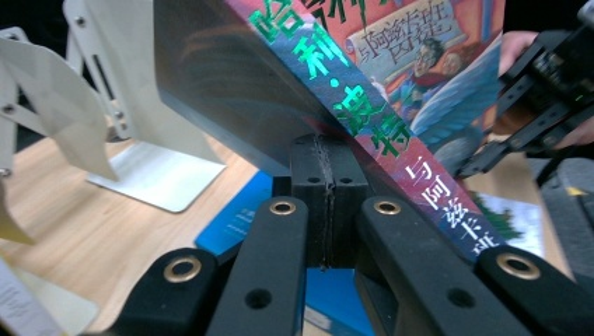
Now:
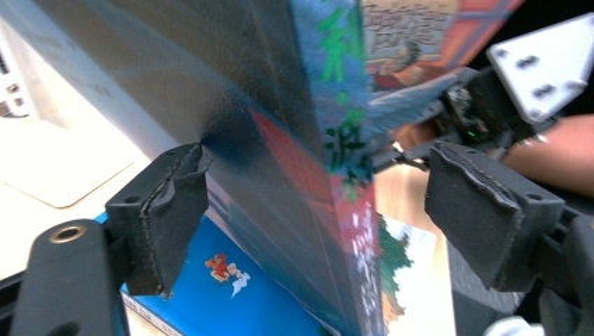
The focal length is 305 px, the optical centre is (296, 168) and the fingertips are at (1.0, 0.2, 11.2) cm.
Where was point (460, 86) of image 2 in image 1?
[545, 53]
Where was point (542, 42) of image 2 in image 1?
out of view
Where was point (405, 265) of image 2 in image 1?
[514, 237]
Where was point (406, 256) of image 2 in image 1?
[513, 229]
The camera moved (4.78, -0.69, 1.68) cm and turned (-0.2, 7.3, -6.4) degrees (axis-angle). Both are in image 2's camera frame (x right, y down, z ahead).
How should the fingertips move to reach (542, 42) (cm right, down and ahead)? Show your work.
Same point in image 1: out of view, so can't triangulate
Estimated depth ≈ 19.4 cm
Right of the camera ≈ 15.8 cm
Down from the camera ≈ -8.1 cm
From the fingertips = (right, down, depth) - fingertips = (15.8, -8.1, 19.4) - (1.0, 0.2, 11.2) = (14.8, -8.3, 8.2) cm
Is that point where the fingertips would close? no
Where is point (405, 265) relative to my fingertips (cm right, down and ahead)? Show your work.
Same point in image 1: (514, 237)
Lens distortion: small
With the camera's turn undone = (514, 237) rotated by (0.2, -7.3, 6.4) degrees = (452, 251)
Parallax in x = 452 - 405 = 47 px
Pixels from centre = 452 - 296 = 156 px
Depth = (focal length × move right - pixels from centre × move ahead) / parallax = (305 × 4.78 - 156 × 1.68) / 47 = (1457.9 - 262.08) / 47 = 1195.82 / 47 = 25.4 cm
Right of the camera = (x - centre x) × depth / focal length = (405 - 296) × 25.4 / 305 = 9.1 cm
Down from the camera = (y - centre y) × depth / focal length = (265 - 168) × 25.4 / 305 = 8.1 cm
From the fingertips = (right, down, depth) - fingertips = (9.1, 8.1, 25.4) - (1.0, 0.2, 11.2) = (8.1, 7.9, 14.2) cm
Is that point where the fingertips would close? no
